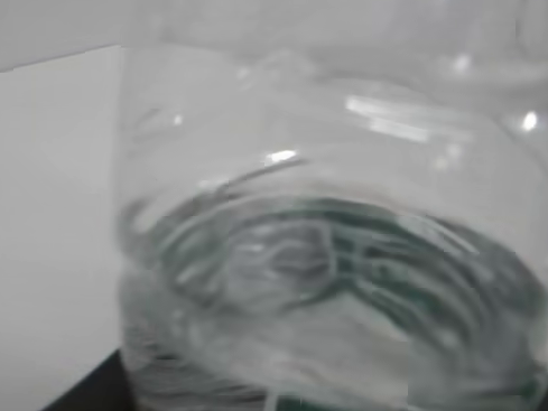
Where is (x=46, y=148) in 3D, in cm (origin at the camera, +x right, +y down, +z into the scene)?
(-14.3, -3.6, 35.6)

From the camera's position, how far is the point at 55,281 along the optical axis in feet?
0.774

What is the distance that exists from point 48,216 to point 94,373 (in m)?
0.209

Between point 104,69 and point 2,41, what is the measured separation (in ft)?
0.288

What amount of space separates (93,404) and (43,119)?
1.175 feet

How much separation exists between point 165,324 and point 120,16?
57.7cm

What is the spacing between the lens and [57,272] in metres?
0.241

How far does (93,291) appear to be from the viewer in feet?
0.762

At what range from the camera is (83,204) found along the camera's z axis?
296 mm

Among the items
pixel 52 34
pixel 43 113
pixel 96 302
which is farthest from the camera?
pixel 52 34

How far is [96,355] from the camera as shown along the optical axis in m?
0.200

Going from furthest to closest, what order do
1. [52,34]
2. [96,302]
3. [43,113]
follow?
[52,34], [43,113], [96,302]

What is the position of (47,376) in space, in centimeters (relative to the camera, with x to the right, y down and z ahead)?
(-7.4, 5.6, 18.9)

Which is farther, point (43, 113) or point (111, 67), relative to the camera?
point (111, 67)

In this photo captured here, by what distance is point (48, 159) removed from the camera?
34.3cm

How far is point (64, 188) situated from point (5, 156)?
2.25 inches

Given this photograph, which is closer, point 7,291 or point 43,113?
point 7,291

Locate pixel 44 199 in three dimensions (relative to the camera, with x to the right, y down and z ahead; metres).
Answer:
(-0.120, -0.003, 0.297)

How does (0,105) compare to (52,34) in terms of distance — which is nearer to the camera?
(0,105)

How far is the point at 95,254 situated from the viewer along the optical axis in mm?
256

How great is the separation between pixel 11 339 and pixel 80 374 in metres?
0.032

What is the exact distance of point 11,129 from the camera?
1.240ft

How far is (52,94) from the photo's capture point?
45.4 centimetres
